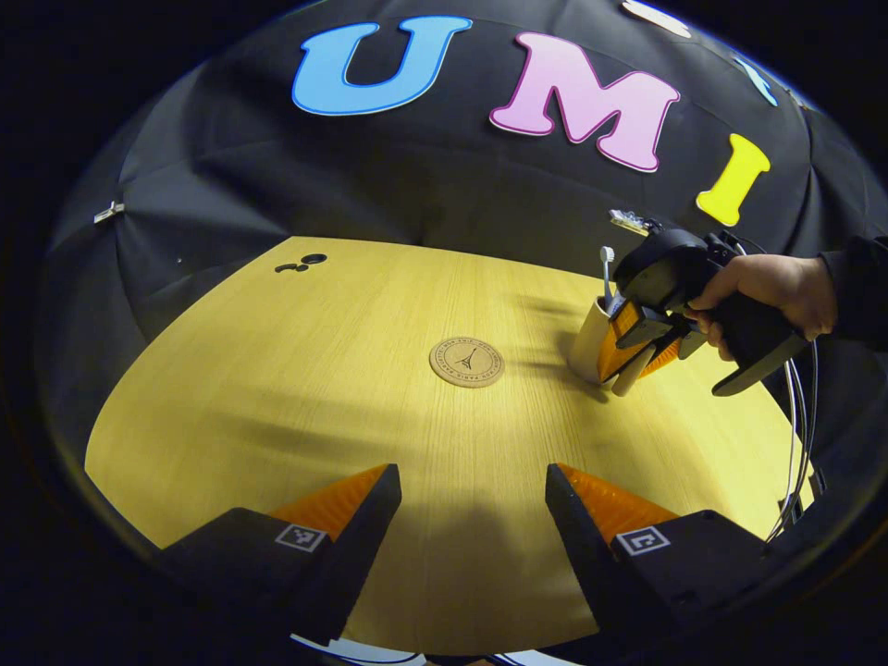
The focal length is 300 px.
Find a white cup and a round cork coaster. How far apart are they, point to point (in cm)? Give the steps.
White cup: pixel (586, 344), depth ≈ 35.7 cm
Round cork coaster: pixel (466, 361), depth ≈ 35.5 cm
Gap across the image ≈ 15.3 cm
Depth gap = 35.7 - 35.5 = 0.2 cm
Straight-line distance = √(gap across the image² + depth gap²) = √(15.3² + 0.2²) = 15.3 cm
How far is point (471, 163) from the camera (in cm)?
46.0
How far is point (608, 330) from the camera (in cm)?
32.4
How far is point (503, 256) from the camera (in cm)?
63.7
